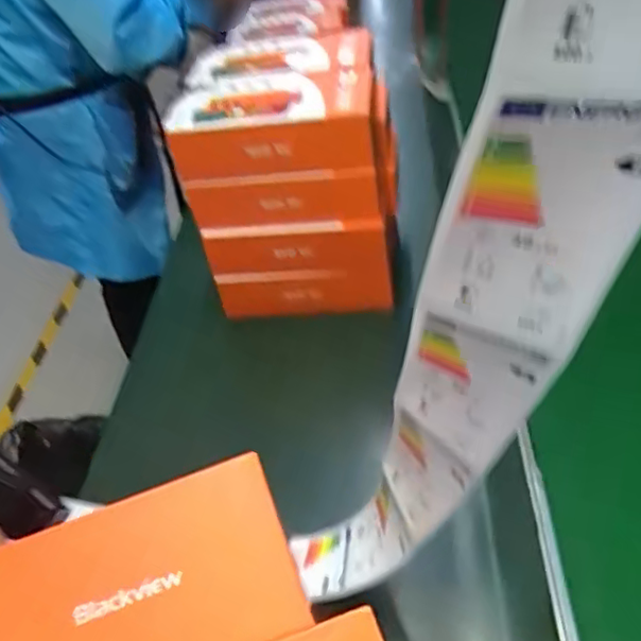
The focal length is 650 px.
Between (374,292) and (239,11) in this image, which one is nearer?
(374,292)

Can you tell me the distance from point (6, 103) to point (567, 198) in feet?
3.60

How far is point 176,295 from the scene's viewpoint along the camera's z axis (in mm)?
854

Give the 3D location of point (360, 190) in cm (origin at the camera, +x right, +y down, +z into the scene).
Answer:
(3.7, -11.9, 59.5)

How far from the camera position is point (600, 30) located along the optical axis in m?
0.13

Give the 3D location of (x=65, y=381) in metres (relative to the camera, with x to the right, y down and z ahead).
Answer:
(-0.794, 0.190, 2.016)

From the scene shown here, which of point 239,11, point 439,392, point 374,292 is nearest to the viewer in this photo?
point 439,392

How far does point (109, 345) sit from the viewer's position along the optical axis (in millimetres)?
2002

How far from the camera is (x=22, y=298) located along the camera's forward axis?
210.5cm

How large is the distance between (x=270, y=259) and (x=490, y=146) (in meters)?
0.51

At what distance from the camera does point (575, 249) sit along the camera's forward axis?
19.0 centimetres

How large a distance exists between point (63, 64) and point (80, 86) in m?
0.04

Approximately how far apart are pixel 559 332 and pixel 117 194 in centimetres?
109.3

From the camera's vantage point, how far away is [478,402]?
0.886 ft

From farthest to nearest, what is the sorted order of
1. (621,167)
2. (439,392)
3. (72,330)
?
(72,330) > (439,392) > (621,167)

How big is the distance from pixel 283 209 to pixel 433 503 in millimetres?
349

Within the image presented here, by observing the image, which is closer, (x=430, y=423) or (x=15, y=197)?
(x=430, y=423)

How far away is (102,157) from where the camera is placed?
3.712 ft

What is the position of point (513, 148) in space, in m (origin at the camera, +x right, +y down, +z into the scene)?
(0.047, -0.042, 0.159)

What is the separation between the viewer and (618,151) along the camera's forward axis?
0.520 feet

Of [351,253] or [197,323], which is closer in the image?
[351,253]

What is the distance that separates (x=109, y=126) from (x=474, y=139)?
1.08 metres

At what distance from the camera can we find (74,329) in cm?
203.9
